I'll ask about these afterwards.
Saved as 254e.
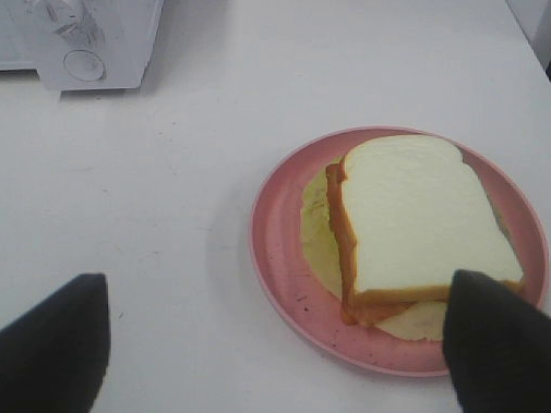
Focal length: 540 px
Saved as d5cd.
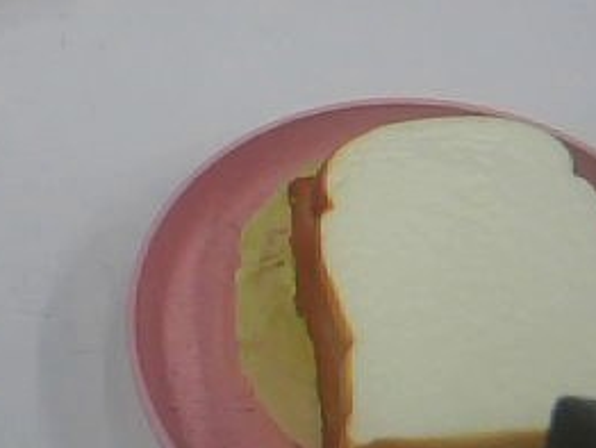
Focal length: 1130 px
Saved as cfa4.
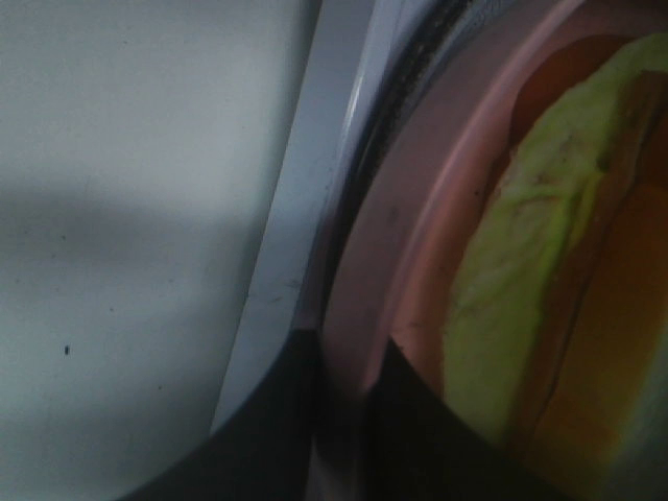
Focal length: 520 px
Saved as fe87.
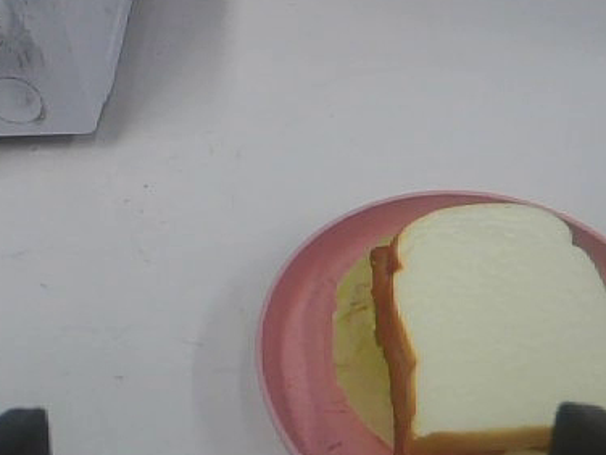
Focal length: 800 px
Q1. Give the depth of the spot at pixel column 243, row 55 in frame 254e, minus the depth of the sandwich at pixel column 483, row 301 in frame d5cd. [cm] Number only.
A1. 20.0

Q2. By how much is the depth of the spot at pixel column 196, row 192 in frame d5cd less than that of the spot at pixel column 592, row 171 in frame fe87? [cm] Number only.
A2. 8.2

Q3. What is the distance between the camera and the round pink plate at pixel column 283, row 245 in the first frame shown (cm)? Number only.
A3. 41.4

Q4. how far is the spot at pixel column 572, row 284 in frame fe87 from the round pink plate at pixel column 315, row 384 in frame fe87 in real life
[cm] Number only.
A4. 13.4

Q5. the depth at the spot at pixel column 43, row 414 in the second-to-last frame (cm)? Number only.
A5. 16.1

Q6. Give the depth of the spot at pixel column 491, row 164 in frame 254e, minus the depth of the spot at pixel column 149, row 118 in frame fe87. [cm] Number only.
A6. -13.3

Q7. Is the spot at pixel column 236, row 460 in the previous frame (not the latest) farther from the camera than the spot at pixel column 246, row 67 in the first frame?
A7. no

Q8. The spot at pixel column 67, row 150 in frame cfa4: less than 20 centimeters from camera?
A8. yes

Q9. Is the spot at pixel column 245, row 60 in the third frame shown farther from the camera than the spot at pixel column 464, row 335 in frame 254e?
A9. yes

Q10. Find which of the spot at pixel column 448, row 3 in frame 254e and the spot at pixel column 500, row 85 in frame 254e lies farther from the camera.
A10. spot at pixel column 448, row 3 in frame 254e

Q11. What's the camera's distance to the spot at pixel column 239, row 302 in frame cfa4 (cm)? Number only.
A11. 19.3

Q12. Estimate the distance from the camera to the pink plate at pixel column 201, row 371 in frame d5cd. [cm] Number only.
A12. 40.6

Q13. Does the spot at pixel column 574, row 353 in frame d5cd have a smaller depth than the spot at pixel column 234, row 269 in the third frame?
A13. no

